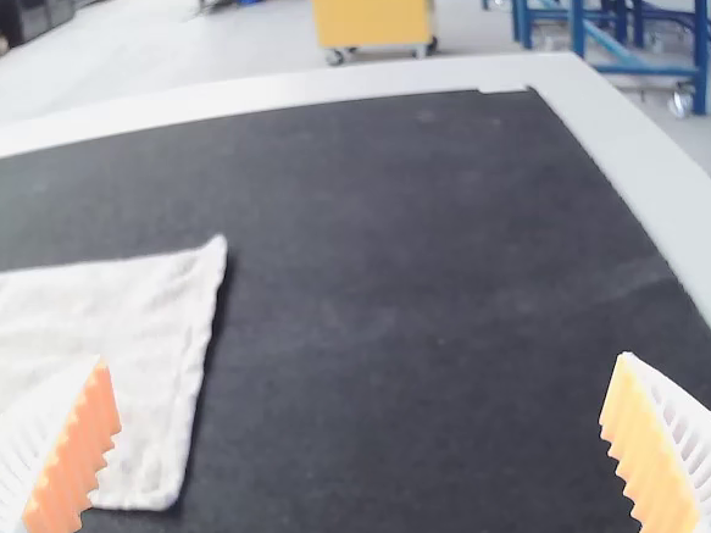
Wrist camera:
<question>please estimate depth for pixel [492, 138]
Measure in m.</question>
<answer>approx. 0.717 meters</answer>
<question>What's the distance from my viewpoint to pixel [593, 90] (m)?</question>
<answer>approx. 0.858 meters</answer>
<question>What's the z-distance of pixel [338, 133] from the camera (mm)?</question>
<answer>approx. 779 millimeters</answer>
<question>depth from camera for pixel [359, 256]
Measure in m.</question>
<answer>approx. 0.526 meters</answer>
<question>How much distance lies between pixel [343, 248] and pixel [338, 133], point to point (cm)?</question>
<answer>approx. 27.8 centimeters</answer>
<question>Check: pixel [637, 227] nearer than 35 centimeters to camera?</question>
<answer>nope</answer>
